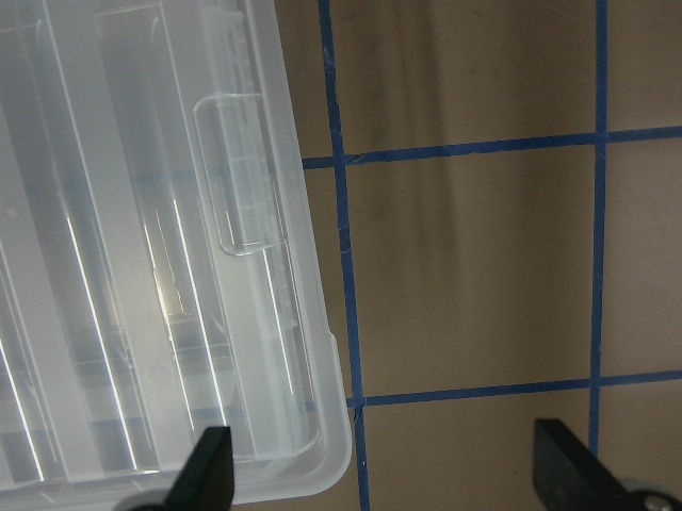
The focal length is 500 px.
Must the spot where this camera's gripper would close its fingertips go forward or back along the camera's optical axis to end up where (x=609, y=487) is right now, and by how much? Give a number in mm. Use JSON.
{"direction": "back", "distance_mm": 49}

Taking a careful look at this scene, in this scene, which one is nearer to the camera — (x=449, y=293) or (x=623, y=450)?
(x=449, y=293)

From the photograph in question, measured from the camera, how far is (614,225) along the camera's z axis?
0.461 m

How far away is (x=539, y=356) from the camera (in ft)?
1.598

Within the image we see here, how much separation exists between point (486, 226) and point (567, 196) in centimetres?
7.8

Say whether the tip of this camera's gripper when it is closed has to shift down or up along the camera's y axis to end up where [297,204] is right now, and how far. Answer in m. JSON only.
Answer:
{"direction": "up", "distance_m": 0.088}

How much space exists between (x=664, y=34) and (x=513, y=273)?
0.244 metres

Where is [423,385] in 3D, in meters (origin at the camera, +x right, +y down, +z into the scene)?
(0.080, 0.130, 0.493)

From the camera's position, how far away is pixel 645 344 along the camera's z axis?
48.5 centimetres

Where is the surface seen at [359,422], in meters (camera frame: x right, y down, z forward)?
(0.017, 0.168, 0.500)

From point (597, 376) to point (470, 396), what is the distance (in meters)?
0.127

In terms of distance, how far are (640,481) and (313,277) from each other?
1.484 feet

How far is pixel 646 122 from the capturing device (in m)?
0.442

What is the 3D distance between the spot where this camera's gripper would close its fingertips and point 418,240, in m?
0.316

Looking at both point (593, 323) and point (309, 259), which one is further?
point (593, 323)

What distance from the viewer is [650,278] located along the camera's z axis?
472mm

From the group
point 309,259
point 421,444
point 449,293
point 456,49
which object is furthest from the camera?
point 421,444

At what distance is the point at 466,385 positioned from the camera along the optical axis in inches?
19.42

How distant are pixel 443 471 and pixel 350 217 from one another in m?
0.282

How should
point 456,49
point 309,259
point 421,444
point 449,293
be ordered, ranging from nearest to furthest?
point 309,259 → point 456,49 → point 449,293 → point 421,444

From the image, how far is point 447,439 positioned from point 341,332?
6.21 inches

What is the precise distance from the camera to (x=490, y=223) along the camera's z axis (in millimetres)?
460

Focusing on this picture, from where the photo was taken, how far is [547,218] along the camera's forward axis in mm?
459

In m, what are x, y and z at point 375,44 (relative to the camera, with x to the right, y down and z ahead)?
(0.028, -0.182, 0.427)

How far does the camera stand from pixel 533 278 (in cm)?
47.1

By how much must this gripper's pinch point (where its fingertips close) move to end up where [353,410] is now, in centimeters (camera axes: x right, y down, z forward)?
(-0.2, 9.8, 33.7)
